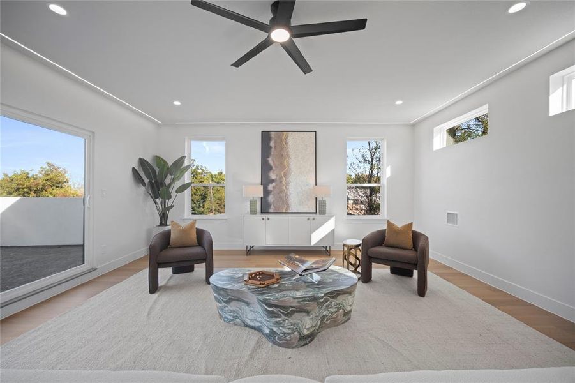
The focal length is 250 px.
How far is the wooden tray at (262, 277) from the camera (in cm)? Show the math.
Edge pixels: (245, 278), (280, 278)
Physical size ≈ 32.9 cm
Size in pixels = 280 − 245 = 35 px
Distance = focal length × physical size / size in pixels = 250 × 32.9 / 35 = 235.0 cm
